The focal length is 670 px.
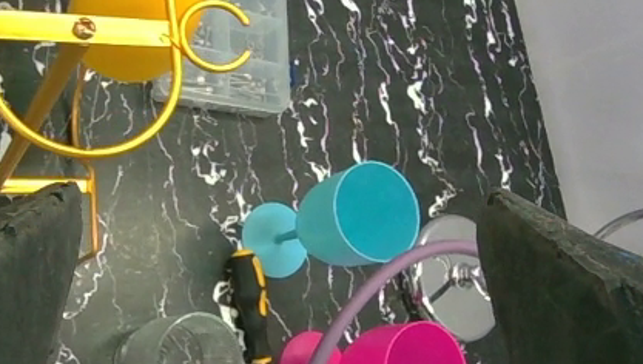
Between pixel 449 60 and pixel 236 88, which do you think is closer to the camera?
pixel 236 88

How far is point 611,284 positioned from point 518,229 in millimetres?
34

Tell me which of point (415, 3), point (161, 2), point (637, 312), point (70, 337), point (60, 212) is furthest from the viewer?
point (415, 3)

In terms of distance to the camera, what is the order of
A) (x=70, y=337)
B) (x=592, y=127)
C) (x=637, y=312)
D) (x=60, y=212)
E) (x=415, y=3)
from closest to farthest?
(x=637, y=312) → (x=60, y=212) → (x=70, y=337) → (x=415, y=3) → (x=592, y=127)

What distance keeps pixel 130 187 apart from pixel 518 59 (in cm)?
61.3

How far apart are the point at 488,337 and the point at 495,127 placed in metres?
0.27

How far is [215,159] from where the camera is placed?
25.80 inches

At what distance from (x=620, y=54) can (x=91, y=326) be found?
735mm

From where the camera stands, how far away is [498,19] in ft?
3.16

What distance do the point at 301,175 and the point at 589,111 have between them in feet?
1.50

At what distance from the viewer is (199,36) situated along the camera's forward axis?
0.64 metres

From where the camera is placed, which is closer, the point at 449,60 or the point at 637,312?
the point at 637,312

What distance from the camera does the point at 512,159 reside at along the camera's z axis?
0.90 metres

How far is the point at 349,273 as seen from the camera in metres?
0.71

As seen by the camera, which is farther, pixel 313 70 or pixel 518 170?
pixel 518 170

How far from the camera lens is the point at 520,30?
38.75 inches

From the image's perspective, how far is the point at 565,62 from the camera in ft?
3.15

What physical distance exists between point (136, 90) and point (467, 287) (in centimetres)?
43.1

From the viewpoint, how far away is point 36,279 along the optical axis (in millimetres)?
123

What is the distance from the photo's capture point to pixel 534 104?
95.8 centimetres

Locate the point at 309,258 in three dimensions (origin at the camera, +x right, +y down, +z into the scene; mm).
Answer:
(-13, 76, 692)

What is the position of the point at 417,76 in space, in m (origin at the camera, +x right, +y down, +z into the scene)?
(0.120, -0.134, 0.839)

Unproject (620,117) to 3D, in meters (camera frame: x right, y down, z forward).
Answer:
(0.395, -0.086, 0.895)
